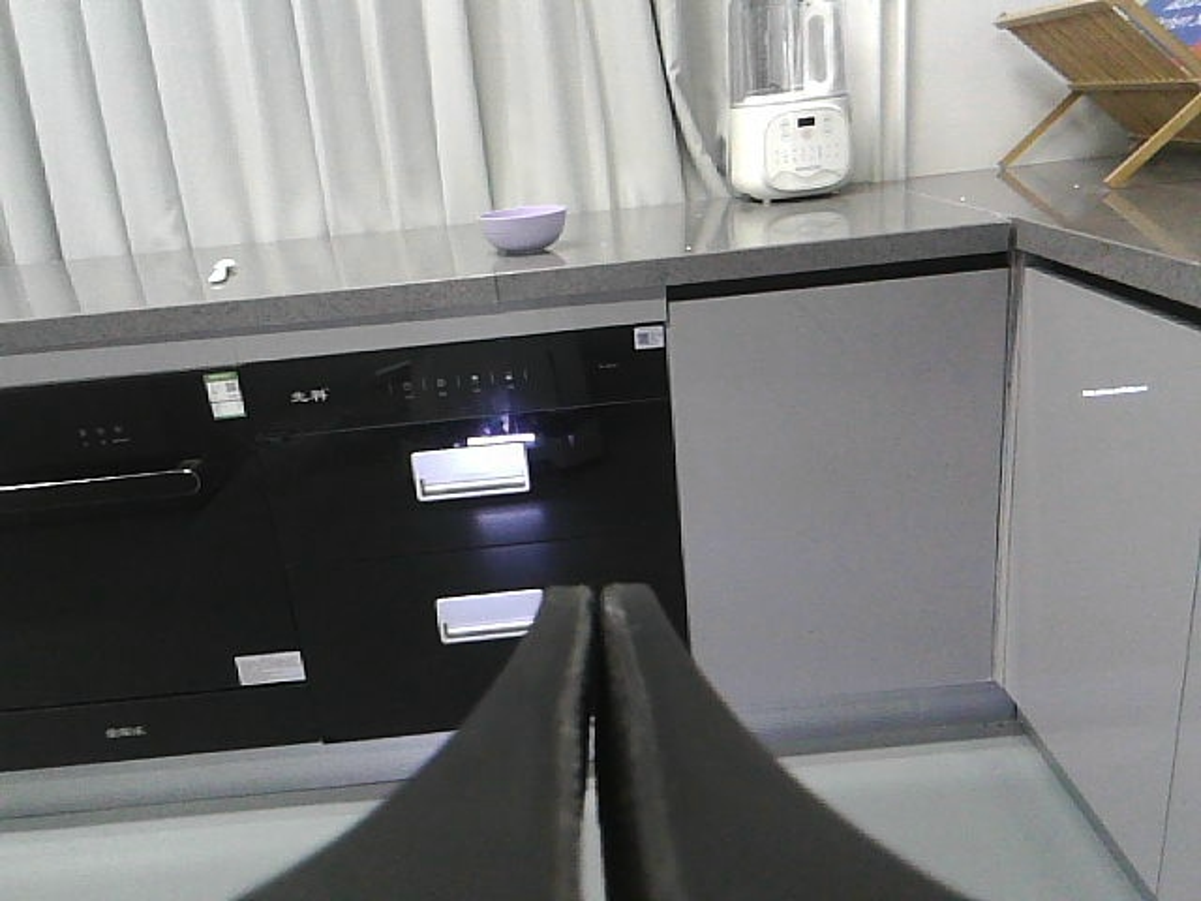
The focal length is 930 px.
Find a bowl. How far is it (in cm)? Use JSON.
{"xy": [518, 229], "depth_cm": 136.4}
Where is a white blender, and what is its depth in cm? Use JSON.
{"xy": [790, 107], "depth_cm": 158.3}
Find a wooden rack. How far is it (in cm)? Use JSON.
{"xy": [1111, 47], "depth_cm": 142.3}
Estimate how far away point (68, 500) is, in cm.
132.2
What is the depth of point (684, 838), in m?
0.07
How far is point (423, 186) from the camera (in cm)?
182.3
